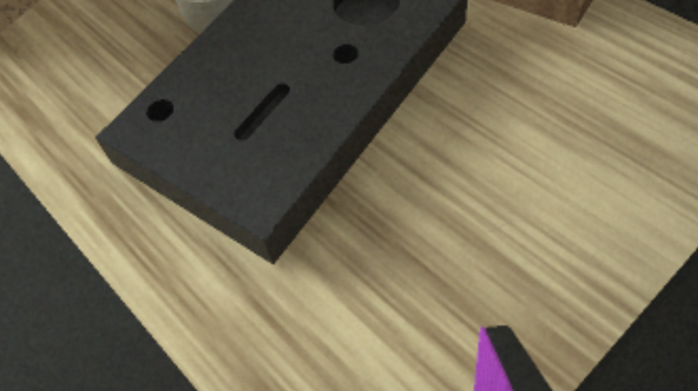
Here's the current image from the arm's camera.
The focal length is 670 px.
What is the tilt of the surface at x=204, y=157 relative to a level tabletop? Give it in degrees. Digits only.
0
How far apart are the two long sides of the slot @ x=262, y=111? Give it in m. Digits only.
0.007
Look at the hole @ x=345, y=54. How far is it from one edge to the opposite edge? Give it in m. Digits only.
0.011
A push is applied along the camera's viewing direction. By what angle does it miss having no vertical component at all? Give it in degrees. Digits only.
58
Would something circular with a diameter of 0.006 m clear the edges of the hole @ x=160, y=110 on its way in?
yes
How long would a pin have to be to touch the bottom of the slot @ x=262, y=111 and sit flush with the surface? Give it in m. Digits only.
0.005
